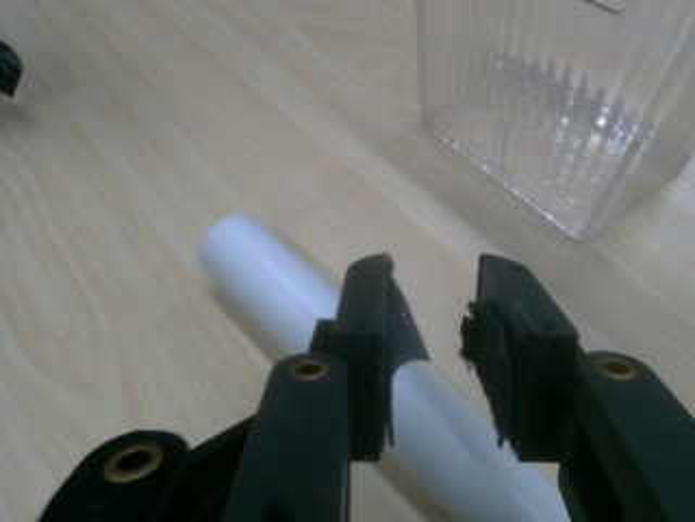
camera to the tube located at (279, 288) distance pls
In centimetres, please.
15.4 centimetres
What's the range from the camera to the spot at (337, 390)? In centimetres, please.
6.5 centimetres
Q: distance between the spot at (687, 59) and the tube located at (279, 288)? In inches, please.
5.1 inches
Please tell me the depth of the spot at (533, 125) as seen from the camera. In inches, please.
6.3 inches
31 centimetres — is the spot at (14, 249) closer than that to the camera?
yes
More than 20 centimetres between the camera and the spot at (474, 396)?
no
